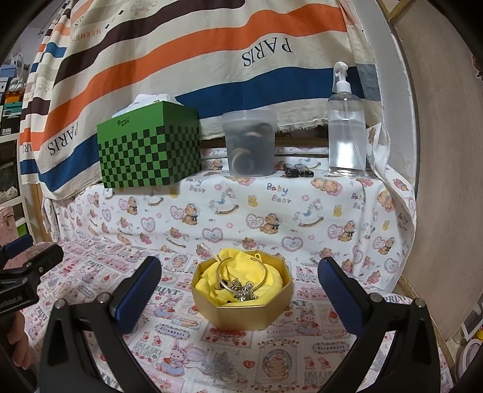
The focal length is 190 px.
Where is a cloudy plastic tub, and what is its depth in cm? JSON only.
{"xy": [250, 144], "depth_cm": 26.9}
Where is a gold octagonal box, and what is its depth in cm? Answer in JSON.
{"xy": [243, 316], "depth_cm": 16.2}
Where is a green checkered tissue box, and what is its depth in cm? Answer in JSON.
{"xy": [149, 148], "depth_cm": 25.2}
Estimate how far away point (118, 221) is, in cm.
33.7
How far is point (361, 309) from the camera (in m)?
0.054
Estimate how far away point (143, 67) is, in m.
0.298
